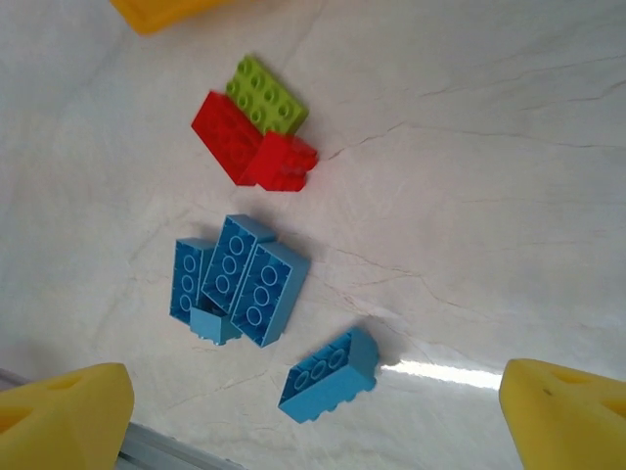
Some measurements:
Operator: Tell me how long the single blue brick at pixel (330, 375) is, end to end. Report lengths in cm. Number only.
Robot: 7
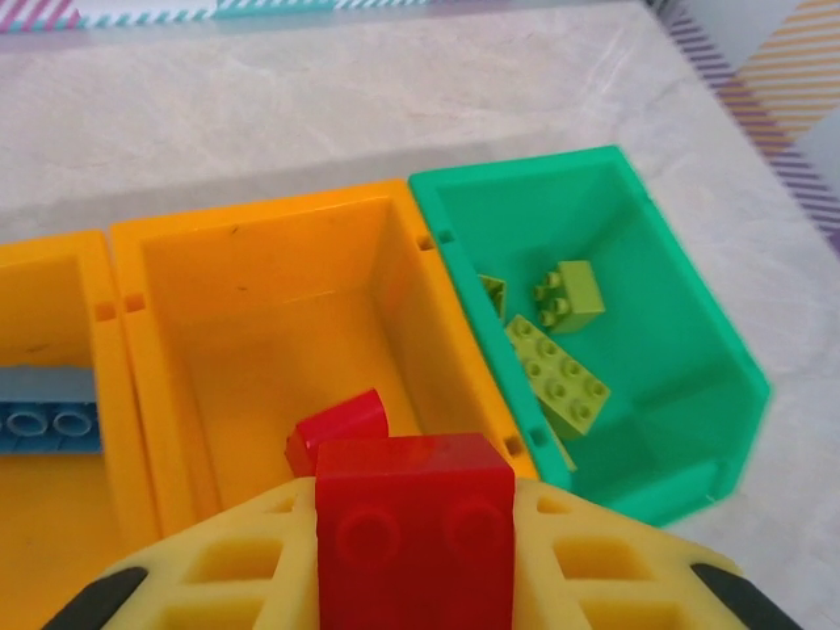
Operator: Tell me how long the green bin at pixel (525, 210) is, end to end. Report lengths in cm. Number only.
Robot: 19
